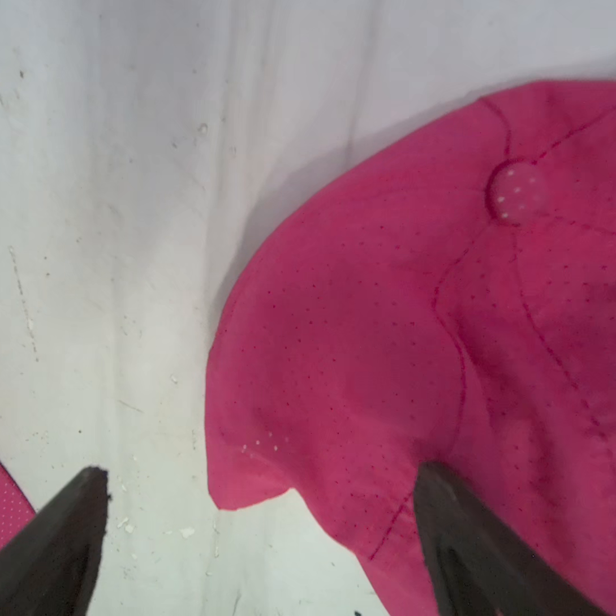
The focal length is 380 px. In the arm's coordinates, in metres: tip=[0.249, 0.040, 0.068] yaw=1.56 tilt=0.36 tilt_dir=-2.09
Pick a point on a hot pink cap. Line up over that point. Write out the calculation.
Hot pink cap: at (526, 308)
Spot straight below the gripper: (282, 428)
Gap right in the picture: about 0.064 m
Gap up in the picture: about 0.035 m
Picture right, in the arm's axes = (cos(yaw), sin(yaw)) = (cos(1.56), sin(1.56)) = (0.011, 1.000)
Picture up, in the arm's axes = (-sin(yaw), cos(yaw)) = (-1.000, 0.011)
Move = gap right * picture right + gap up * picture up = 0.064 * (0.011, 1.000) + 0.035 * (-1.000, 0.011) = (-0.034, 0.064) m
New position = tip + move = (0.249, 0.040) + (-0.034, 0.064) = (0.215, 0.104) m
Distance to move = sqrt((-0.034)^2 + 0.064^2) = 0.072 m
Lined up before moving (within 0.02 m)? 0.072 >= 0.02, so no
